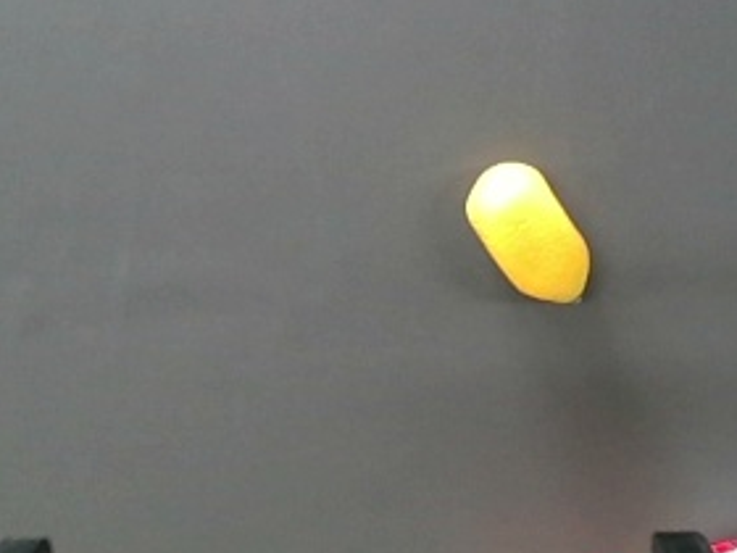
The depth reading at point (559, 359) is 58.8 centimeters.
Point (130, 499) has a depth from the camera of 61.6 centimeters.
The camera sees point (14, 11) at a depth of 55.4 centimeters.
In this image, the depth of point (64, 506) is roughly 62.1 centimeters.
